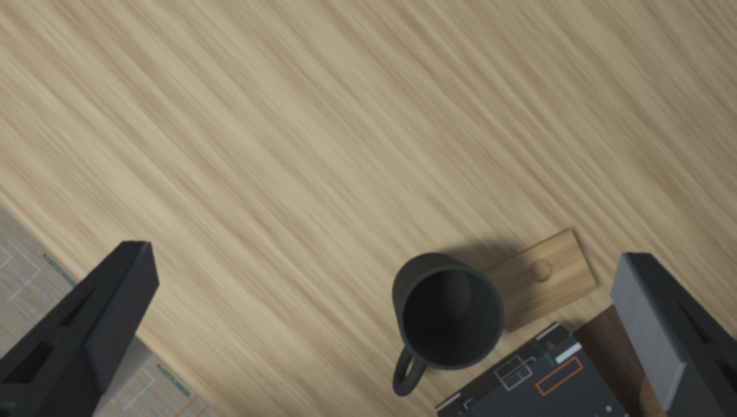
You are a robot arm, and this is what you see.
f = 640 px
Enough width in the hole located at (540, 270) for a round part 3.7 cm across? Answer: No
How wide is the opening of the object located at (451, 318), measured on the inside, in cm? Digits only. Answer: 7.0
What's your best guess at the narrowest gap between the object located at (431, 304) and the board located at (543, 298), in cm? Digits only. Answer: 0.7
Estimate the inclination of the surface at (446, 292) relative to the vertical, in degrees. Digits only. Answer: 90
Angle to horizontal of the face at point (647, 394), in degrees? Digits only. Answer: 85
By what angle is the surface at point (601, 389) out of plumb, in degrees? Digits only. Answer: 90
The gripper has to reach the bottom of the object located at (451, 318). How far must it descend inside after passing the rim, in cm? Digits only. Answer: 8.0
